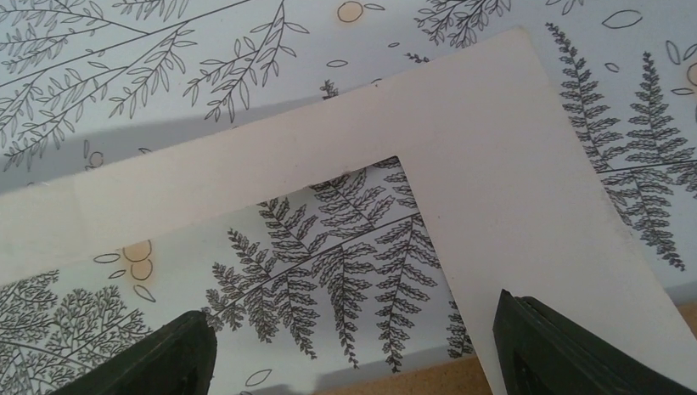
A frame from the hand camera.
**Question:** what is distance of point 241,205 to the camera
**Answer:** 11.7 centimeters

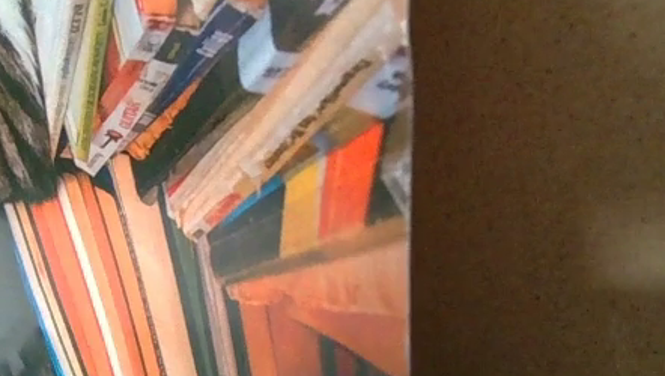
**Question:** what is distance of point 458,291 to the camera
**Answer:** 8.6 centimeters

